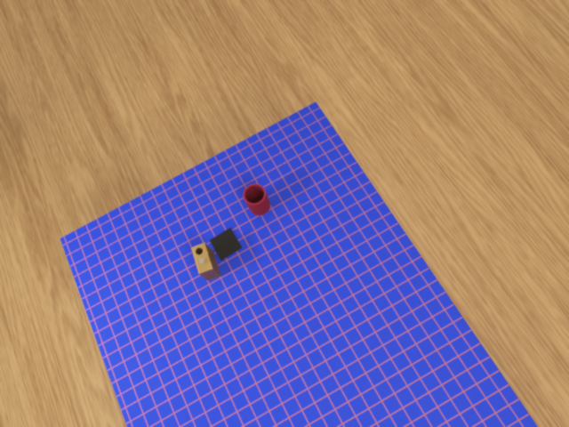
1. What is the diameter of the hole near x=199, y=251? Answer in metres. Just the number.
0.016
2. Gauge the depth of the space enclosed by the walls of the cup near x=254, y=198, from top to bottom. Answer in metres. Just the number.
0.062
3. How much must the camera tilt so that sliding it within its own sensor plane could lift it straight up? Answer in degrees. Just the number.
69
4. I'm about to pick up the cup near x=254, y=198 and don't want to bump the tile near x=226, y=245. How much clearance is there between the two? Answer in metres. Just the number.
0.060
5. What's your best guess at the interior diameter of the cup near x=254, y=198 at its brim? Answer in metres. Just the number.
0.042
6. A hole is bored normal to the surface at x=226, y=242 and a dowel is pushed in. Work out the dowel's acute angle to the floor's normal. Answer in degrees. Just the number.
0
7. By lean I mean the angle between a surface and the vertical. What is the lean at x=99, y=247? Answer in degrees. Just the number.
90
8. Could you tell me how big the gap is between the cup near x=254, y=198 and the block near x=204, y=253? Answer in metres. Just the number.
0.124
